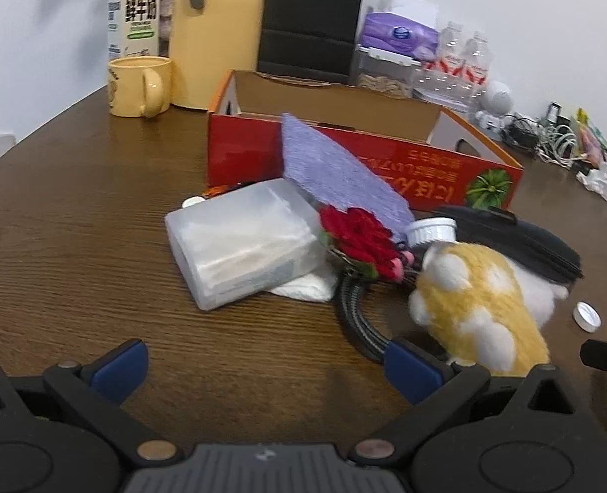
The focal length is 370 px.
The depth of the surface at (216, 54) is 471 millimeters.
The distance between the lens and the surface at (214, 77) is 489 millimeters.
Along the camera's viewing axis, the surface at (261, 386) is 183 millimeters out.
